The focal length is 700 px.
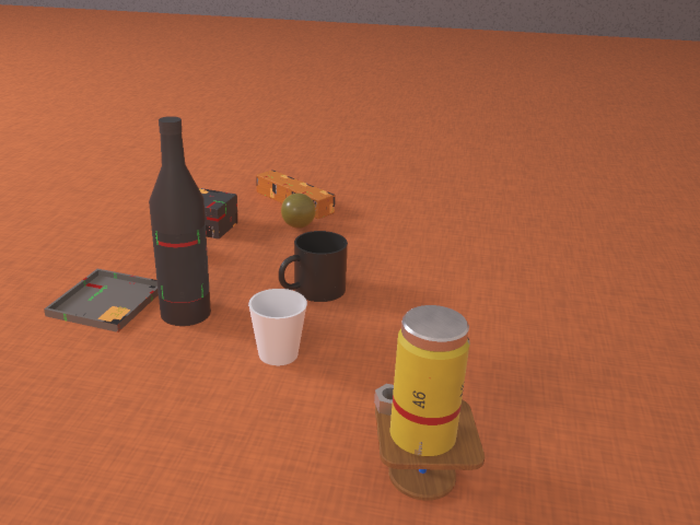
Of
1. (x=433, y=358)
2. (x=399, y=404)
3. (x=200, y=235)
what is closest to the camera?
(x=433, y=358)

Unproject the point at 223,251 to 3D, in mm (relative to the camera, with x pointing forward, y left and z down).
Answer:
(1239, 227, -21)

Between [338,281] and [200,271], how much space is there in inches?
8.70

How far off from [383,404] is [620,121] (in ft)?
5.26

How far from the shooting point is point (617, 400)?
0.91 metres

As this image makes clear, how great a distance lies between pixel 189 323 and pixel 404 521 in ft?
1.49

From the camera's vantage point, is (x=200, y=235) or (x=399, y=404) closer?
(x=399, y=404)

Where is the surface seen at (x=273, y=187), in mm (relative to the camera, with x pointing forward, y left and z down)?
(1442, 158, -156)

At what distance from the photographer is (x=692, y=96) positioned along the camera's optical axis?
235.2cm

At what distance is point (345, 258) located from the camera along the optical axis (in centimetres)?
109.0

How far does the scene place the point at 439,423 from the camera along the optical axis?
68.1cm

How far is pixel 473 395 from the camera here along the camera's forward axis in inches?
35.69

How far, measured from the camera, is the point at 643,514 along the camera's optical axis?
0.74m

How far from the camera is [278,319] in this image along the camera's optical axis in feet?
2.94

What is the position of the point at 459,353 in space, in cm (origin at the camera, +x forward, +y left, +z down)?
(65.2, -10.1, 8.5)

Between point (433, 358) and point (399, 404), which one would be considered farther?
point (399, 404)

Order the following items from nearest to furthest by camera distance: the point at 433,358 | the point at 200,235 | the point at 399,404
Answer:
the point at 433,358
the point at 399,404
the point at 200,235

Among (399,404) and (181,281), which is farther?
(181,281)

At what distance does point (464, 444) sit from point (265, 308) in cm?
35.6

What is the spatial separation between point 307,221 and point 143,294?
0.36 m

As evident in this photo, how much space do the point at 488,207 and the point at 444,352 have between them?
862mm

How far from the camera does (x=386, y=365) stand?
0.95 metres

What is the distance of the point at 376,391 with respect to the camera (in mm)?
769
